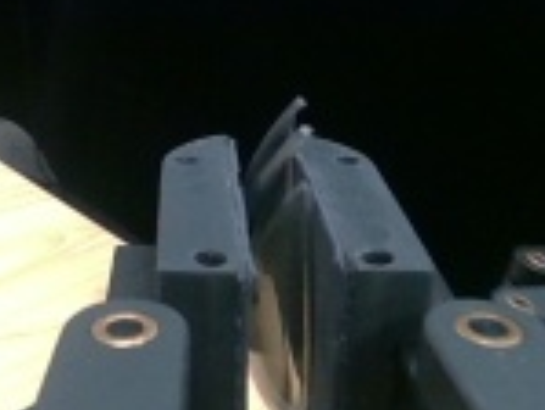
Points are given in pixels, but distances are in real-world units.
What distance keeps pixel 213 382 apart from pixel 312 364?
0.017 metres

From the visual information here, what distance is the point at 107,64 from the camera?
4.745 ft

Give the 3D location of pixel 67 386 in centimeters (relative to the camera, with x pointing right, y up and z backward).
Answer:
(-1.7, -1.5, -6.6)

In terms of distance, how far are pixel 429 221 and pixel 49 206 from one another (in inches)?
27.47

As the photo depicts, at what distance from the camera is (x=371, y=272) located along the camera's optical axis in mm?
84

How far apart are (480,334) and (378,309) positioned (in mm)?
11

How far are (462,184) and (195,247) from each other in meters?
1.086

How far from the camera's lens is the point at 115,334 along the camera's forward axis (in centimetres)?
7.5

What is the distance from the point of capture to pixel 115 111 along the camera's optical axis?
4.788 feet

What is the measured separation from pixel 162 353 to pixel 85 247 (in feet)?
1.691

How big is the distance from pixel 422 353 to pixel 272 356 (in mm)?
41

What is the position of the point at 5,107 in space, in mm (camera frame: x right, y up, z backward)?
(-564, 204, -1608)

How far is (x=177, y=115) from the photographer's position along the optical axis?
4.544ft

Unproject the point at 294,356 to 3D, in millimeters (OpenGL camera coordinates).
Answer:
(2, -20, -106)

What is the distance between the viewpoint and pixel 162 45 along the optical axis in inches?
53.92

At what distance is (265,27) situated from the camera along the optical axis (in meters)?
1.256

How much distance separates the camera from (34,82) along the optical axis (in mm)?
1575

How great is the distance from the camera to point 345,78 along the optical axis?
1200 mm
